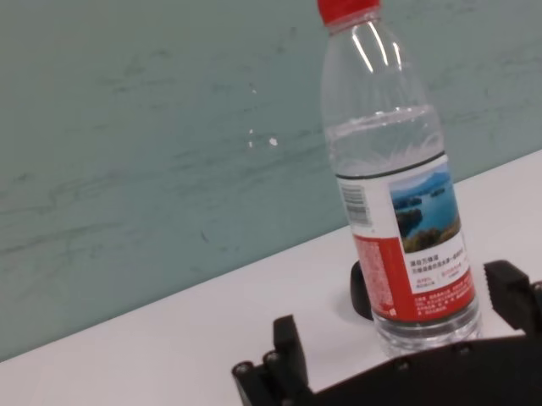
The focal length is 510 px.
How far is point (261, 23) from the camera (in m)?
0.543
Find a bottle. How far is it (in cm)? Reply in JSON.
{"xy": [384, 139], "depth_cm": 26.5}
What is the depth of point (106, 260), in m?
0.521
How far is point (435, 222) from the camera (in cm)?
27.5
